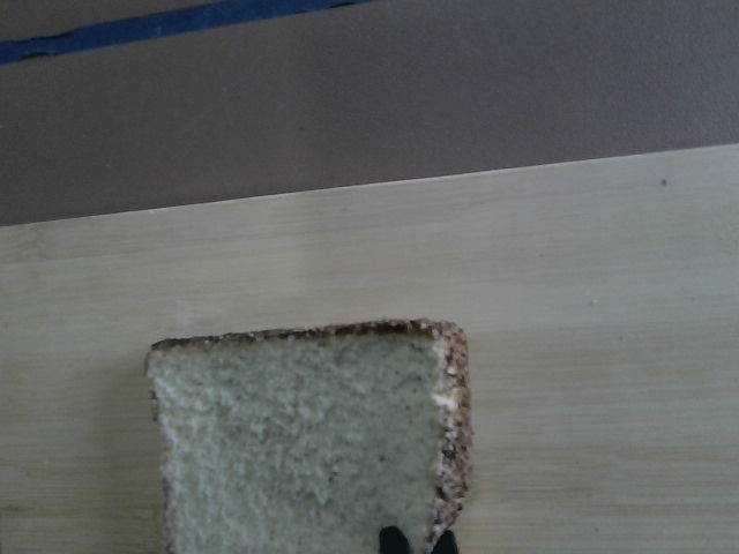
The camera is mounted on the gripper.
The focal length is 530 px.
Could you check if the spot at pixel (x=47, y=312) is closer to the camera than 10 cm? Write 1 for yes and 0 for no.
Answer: 0
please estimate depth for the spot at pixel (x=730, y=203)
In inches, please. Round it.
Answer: ~6 in
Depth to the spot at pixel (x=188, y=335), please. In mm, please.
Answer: ~180 mm
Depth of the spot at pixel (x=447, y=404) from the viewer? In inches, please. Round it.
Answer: ~5 in
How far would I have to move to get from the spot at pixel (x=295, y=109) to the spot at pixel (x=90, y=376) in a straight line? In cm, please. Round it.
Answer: ~12 cm
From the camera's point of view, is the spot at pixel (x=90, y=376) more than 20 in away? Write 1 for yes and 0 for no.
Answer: 0
